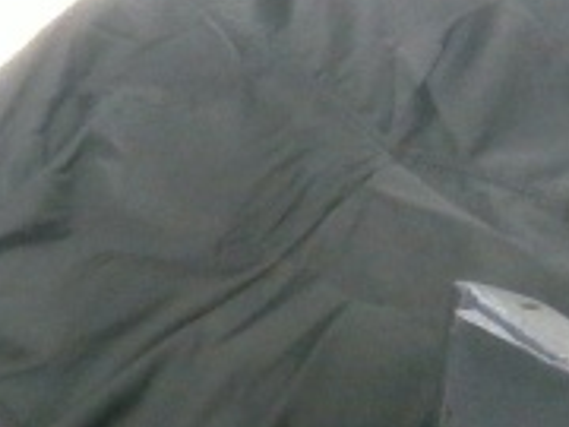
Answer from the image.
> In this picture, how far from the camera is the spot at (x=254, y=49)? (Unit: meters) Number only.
0.266
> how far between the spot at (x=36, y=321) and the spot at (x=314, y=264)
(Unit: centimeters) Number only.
7.9
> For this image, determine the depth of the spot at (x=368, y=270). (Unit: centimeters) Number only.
19.4
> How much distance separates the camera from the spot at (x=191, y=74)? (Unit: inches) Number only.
10.1
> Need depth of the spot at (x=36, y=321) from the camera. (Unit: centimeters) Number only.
17.9
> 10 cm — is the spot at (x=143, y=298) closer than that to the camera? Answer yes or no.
No.
